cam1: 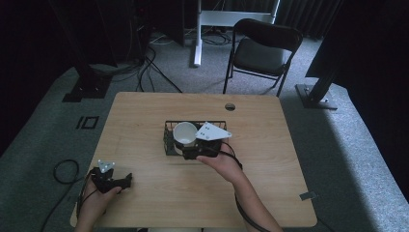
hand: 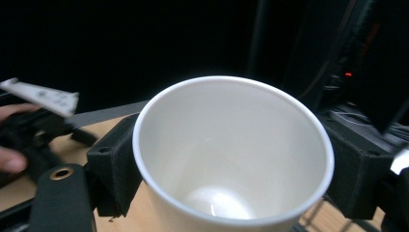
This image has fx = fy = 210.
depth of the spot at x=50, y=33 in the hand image About 753 millimeters from the camera.
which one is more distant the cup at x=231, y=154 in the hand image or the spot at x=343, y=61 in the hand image The spot at x=343, y=61 in the hand image lies farther out.
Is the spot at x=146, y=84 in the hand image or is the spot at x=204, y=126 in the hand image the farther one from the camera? Probably the spot at x=146, y=84 in the hand image.
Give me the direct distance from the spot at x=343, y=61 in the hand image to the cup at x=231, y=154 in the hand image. I'd say 2008 millimeters.
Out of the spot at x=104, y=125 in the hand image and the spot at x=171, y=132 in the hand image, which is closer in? The spot at x=171, y=132 in the hand image is nearer the lens.
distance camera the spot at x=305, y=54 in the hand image Roughly 1363 millimeters from the viewpoint.
